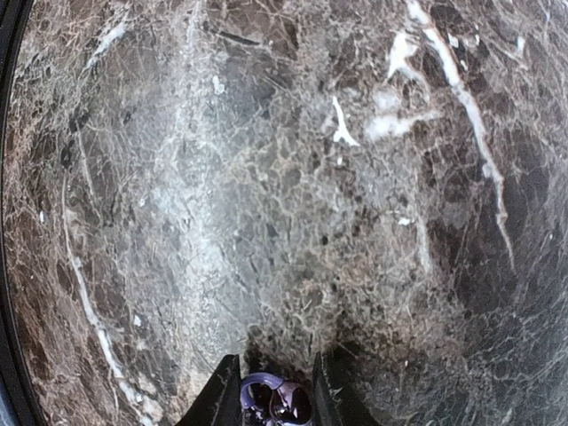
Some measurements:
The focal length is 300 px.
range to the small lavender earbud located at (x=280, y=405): 10 centimetres.
